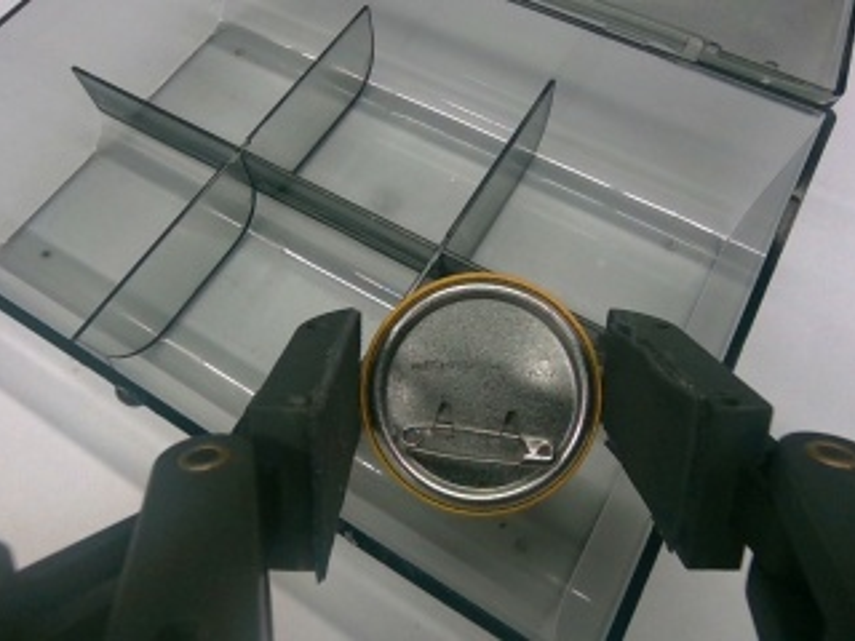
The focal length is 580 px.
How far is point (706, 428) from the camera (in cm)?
6.8
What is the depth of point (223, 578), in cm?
4.8
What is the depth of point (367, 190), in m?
0.168
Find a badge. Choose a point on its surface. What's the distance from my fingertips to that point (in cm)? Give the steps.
Where the fingertips would meet: at (477, 353), depth ≈ 11.2 cm
Badge: at (482, 388), depth ≈ 9.3 cm
Ahead = object depth − fingertip depth = 9.3 − 11.2 = -1.9 cm
Right of the fingertips ≈ -0.1 cm
Down from the fingertips ≈ 0.4 cm
Total distance = √(ahead² + right² + down²) = √((-1.9)² + (-0.1)² + 0.4²) = 1.9 cm
